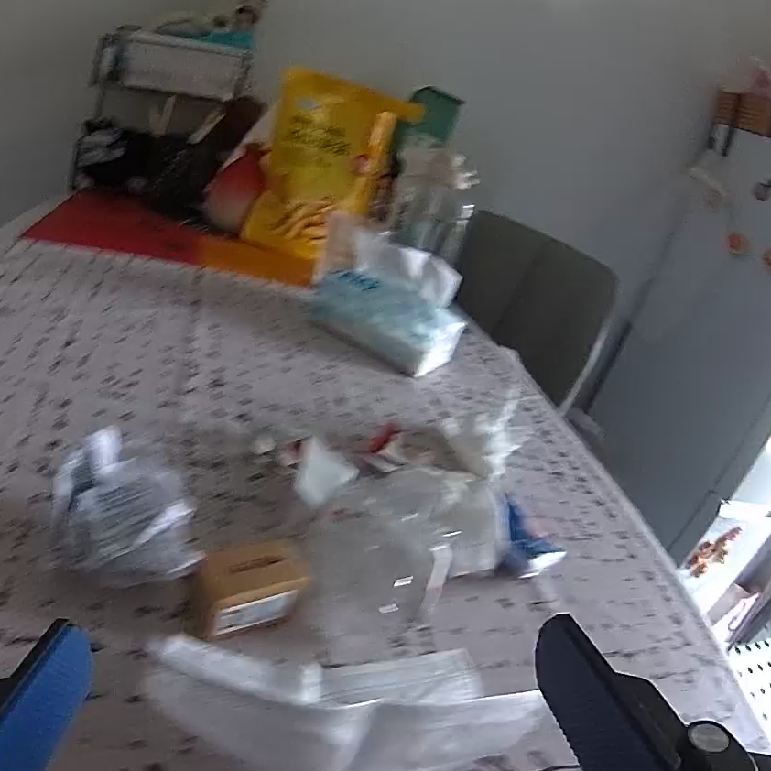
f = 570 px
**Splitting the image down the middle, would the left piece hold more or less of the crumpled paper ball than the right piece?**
more

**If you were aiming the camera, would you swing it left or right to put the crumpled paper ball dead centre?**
left

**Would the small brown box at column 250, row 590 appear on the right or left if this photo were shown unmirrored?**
left

